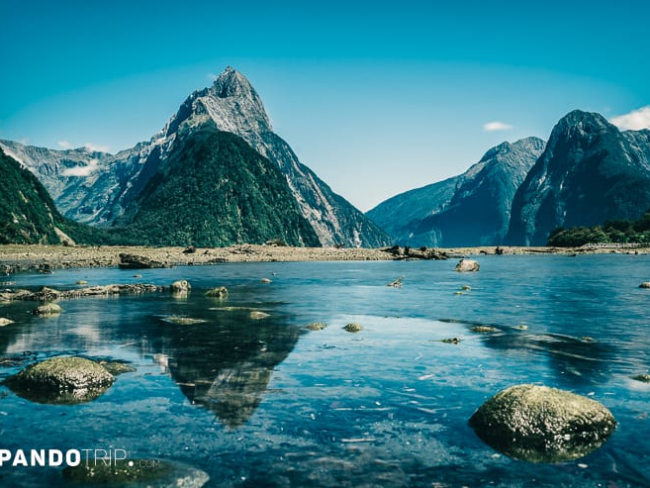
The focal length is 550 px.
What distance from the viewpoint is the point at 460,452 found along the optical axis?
1234cm

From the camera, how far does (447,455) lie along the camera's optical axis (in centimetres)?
1219

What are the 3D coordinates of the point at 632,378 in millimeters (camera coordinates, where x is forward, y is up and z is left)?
(18461, -4609, -10529)

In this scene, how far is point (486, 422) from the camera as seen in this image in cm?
1370

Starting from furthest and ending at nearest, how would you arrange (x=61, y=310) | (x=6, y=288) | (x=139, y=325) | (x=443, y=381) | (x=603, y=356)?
(x=6, y=288) → (x=61, y=310) → (x=139, y=325) → (x=603, y=356) → (x=443, y=381)

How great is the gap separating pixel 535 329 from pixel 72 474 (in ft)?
82.3

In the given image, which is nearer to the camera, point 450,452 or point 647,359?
point 450,452

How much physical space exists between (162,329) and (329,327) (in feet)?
29.8

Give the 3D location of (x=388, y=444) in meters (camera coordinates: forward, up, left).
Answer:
(12.82, -4.72, -1.49)

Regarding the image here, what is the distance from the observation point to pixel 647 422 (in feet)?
45.9

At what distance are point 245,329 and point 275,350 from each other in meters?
6.16

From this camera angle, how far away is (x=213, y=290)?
48.0 m

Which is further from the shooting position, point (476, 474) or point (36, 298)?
point (36, 298)

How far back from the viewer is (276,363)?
21.2m

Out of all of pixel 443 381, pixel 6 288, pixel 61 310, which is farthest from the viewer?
pixel 6 288

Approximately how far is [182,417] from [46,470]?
12.8ft

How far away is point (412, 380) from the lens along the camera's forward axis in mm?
18770

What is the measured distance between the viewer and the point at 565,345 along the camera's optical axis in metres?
24.8

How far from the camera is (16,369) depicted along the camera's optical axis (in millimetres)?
19971

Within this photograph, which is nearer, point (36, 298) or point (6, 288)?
point (36, 298)

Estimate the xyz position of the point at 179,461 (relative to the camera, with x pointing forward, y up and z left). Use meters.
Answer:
(11.84, -4.68, 3.12)

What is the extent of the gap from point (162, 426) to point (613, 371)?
1558 centimetres

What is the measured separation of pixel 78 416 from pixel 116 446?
2821 mm
